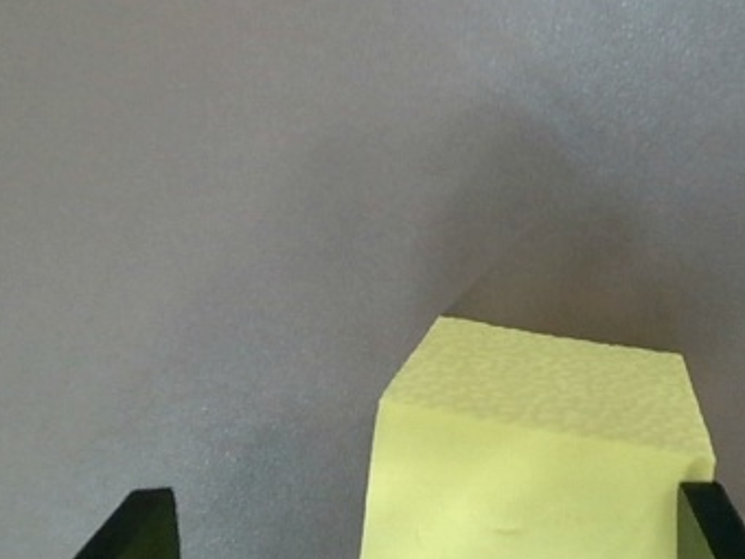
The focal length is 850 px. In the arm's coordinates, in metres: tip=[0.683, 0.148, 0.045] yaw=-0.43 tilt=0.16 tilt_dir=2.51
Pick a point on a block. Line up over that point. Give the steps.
Block: pixel (535, 454)
Where the gripper would land: (429, 498)
Error right in the image ~ 0.021 m
Error up in the image ~ 0.014 m
Image right, in the arm's axes = (cos(yaw), sin(yaw)) = (cos(-0.43), sin(-0.43)) = (0.909, -0.417)
Image up, in the arm's axes = (-sin(yaw), cos(yaw)) = (0.417, 0.909)
Move = error right * image right + error up * image up = 0.021 * (0.909, -0.417) + 0.014 * (0.417, 0.909) = (0.025, 0.004) m
Target = tip + move = (0.683, 0.148) + (0.025, 0.004) = (0.708, 0.152) m
Length of the move = sqrt(0.025**2 + 0.004**2) = 0.025 m
Already lined up (within 0.02 m)? 0.025 >= 0.02, so no
